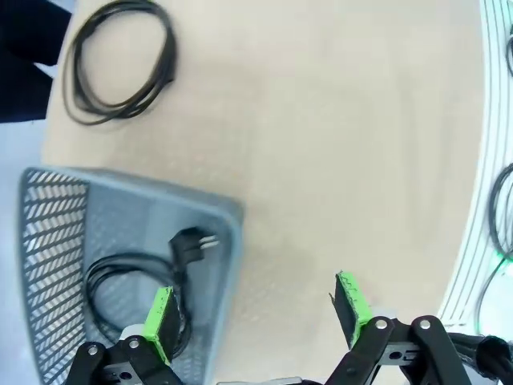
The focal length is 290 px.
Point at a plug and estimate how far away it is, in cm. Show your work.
Pixel: (187, 245)
Edges: (184, 229), (200, 259)
Size in pixels = sqrt((200 - 184)^2 + (259 - 229)^2) = 34 px
Physical size ≈ 3.6 cm
Depth = focal length * physical size / size in pixels = 290 * 3.6 / 34 = 30.7 cm
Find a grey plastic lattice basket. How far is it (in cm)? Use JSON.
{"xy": [82, 216], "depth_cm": 32.6}
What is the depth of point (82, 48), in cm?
30.4
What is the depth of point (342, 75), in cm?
30.2
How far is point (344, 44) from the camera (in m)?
0.296
